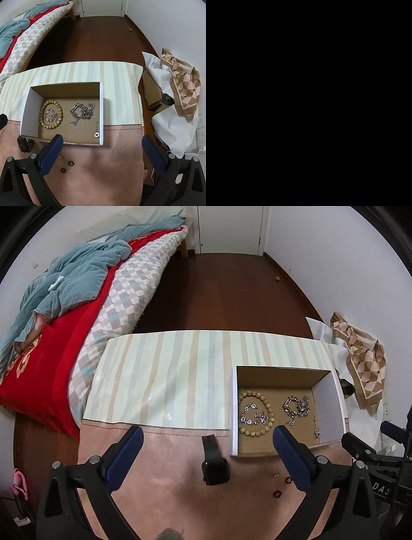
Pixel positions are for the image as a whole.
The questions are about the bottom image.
| the spot at (307,376) camera range (centimeters) | 22.4 |
| the cardboard box seen at (236,411) camera range (centimeters) | 18.7 |
| the spot at (156,376) camera range (centimeters) | 28.6 |
| the black smartwatch seen at (215,471) camera range (centimeters) | 17.4 |
| the striped mat seen at (167,386) camera range (centimeters) | 27.6 |
| the spot at (303,363) camera range (centimeters) | 29.3 |
| farther from viewpoint the spot at (79,431) vs the spot at (132,453) | spot at (79,431) |
| the spot at (273,479) or the spot at (216,338) farther away | spot at (216,338) |
